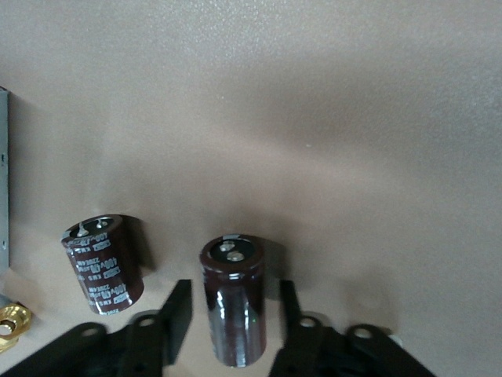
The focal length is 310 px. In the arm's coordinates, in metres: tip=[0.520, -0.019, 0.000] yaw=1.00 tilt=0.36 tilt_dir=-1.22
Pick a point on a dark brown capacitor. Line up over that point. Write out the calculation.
Dark brown capacitor: pixel (233, 303)
Going straight down, the gripper lands at: (234, 306)
Offset right in the picture ~ 0.007 m
Offset up in the picture ~ 0.024 m
Picture right, in the arm's axes = (cos(yaw), sin(yaw)) = (cos(1.00), sin(1.00)) = (0.540, 0.841)
Picture up, in the arm's axes = (-sin(yaw), cos(yaw)) = (-0.841, 0.540)
Move = offset right * picture right + offset up * picture up = 0.007 * (0.540, 0.841) + 0.024 * (-0.841, 0.540) = (-0.016, 0.019) m
Goal = tip + move = (0.520, -0.019) + (-0.016, 0.019) = (0.504, 0.000) m
Distance to move = sqrt((-0.016)**2 + 0.019**2) = 0.025 m
Lined up already (within 0.02 m)? 0.025 >= 0.02, so no
